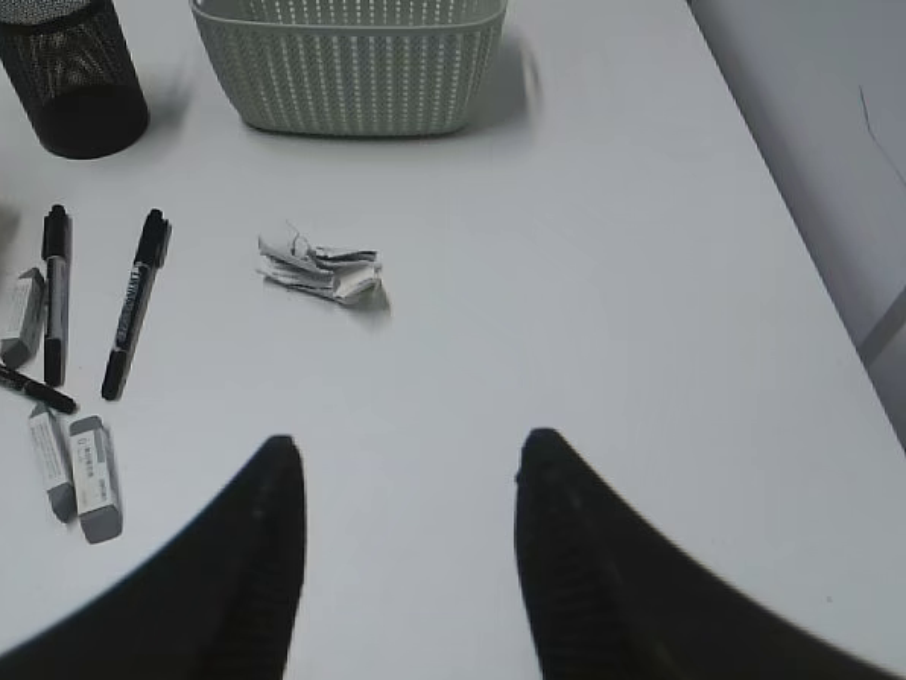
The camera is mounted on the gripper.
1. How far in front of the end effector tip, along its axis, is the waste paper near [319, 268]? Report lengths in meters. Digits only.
0.289
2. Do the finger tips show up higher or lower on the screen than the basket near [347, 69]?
Lower.
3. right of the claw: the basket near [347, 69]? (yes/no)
No.
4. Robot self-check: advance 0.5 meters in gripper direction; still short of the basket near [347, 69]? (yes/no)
No.
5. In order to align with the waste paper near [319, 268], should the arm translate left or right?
left
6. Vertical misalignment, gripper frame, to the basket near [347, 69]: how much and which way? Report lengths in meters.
up: 0.033
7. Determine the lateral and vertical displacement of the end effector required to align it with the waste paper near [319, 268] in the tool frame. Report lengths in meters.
left: 0.047, down: 0.061
